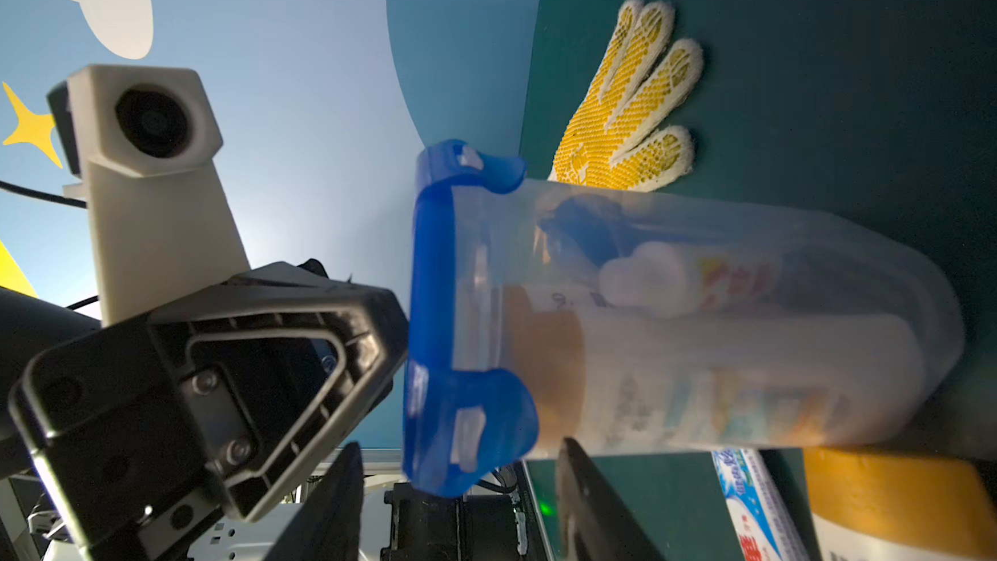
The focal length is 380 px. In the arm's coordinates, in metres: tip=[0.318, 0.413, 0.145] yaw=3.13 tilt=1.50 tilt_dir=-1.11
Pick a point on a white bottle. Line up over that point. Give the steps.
White bottle: at (704, 380)
Going straight down, the gripper lands at: (453, 468)
Error right in the image ≈ 0.024 m
Error up in the image ≈ 0.016 m
Image right, in the arm's axes = (cos(yaw), sin(yaw)) = (cos(3.13), sin(3.13)) = (-1.000, 0.012)
Image up, in the arm's axes = (-sin(yaw), cos(yaw)) = (-0.012, -1.000)
Move = error right × image right + error up × image up = 0.024 × (-1.000, 0.012) + 0.016 × (-0.012, -1.000) = (-0.024, -0.016) m
Target = tip + move = (0.318, 0.413) + (-0.024, -0.016) = (0.294, 0.397) m
Distance to move = √((-0.024)² + (-0.016)²) = 0.029 m
Lined up to begin with (within 0.02 m)? 0.029 ≥ 0.02, so no
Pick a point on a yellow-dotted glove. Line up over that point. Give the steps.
Yellow-dotted glove: at (632, 106)
Going straight down, the gripper lands at: (453, 468)
Error right in the image ≈ -0.027 m, ignoring height (the point only appears right of the landing spot because of the viewpoint)
Error up in the image ≈ 0.208 m
Image right, in the arm's axes = (cos(yaw), sin(yaw)) = (cos(3.13), sin(3.13)) = (-1.000, 0.012)
Image up, in the arm's axes = (-sin(yaw), cos(yaw)) = (-0.012, -1.000)
Move = error right × image right + error up × image up = -0.027 × (-1.000, 0.012) + 0.208 × (-0.012, -1.000) = (0.025, -0.208) m
Target = tip + move = (0.318, 0.413) + (0.025, -0.208) = (0.343, 0.205) m
Distance to move = √(0.025² + (-0.208)²) = 0.209 m
Lined up to begin with (within 0.02 m)? 0.209 ≥ 0.02, so no
